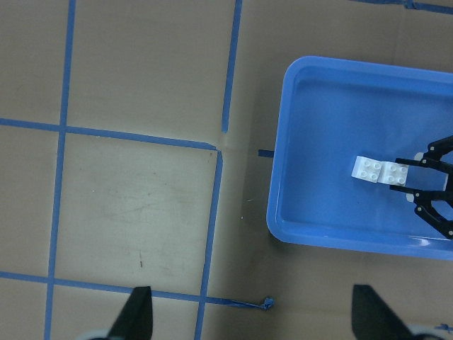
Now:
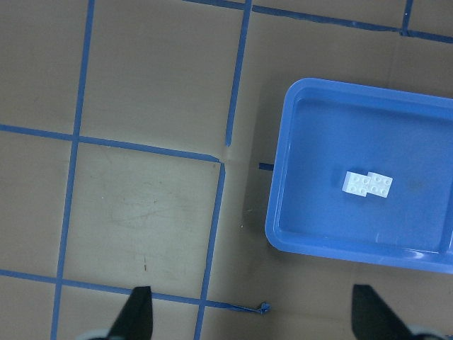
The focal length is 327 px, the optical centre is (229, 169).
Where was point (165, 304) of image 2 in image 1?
[163, 302]
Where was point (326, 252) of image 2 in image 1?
[332, 242]
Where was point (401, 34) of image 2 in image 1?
[406, 7]
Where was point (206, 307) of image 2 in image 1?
[206, 304]
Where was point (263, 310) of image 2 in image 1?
[267, 306]
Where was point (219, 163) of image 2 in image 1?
[215, 152]
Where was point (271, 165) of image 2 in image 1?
[271, 151]
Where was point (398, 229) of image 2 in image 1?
[407, 215]
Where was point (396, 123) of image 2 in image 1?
[404, 103]
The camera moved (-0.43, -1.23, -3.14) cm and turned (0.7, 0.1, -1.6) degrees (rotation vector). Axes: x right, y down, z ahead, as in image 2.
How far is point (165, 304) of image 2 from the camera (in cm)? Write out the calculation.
Same point in image 1: (163, 302)
Lens distortion: small
With the camera's turn undone = (163, 302) rotated by (-0.7, -0.1, 1.6) degrees = (158, 305)
Parallax in x = 158 - 165 = -7 px, too small to triangulate
Depth ≈ 54.5 cm
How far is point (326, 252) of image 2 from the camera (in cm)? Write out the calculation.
Same point in image 1: (332, 242)
Lens distortion: small
With the camera's turn undone = (332, 242) rotated by (-0.7, -0.1, 1.6) degrees = (330, 249)
Parallax in x = 330 - 326 = 4 px, too small to triangulate
Depth ≈ 50.6 cm
